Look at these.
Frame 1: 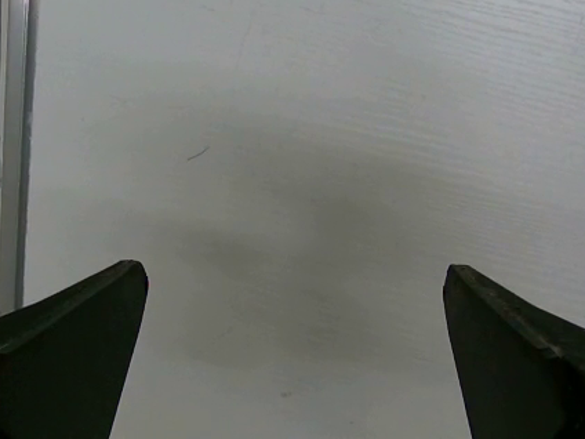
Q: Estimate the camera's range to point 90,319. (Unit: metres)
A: Roughly 0.118 meters.
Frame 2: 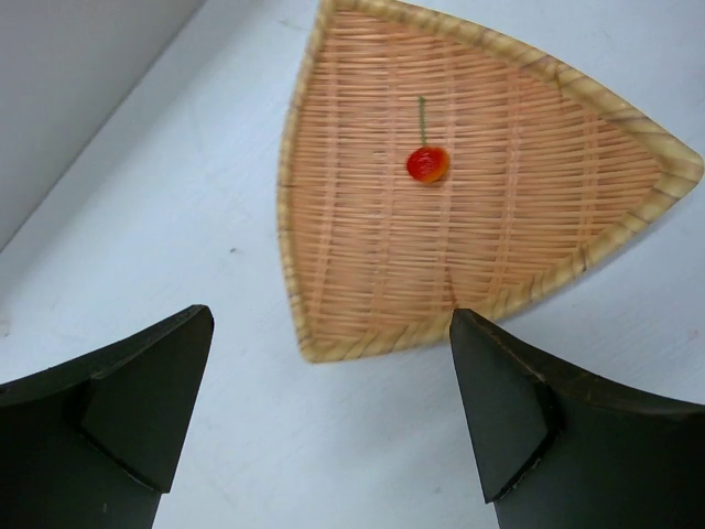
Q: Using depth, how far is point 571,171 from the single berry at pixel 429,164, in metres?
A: 0.080 meters or so.
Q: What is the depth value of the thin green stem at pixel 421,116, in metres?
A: 0.273 meters, roughly.
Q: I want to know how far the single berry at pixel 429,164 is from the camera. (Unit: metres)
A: 0.269 meters, roughly.
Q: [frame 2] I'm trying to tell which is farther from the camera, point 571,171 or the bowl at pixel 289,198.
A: The bowl at pixel 289,198 sits farther back.
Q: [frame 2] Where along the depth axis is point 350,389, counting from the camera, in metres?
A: It's 0.305 meters away.
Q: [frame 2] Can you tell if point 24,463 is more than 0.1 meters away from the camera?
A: No.
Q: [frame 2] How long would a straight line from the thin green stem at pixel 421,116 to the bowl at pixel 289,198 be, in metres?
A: roughly 0.101 meters
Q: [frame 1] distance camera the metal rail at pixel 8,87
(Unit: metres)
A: It's 0.272 meters away.
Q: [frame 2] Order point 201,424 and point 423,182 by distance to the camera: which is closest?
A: Point 423,182 is nearer.
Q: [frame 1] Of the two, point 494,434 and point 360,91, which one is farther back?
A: Point 360,91.
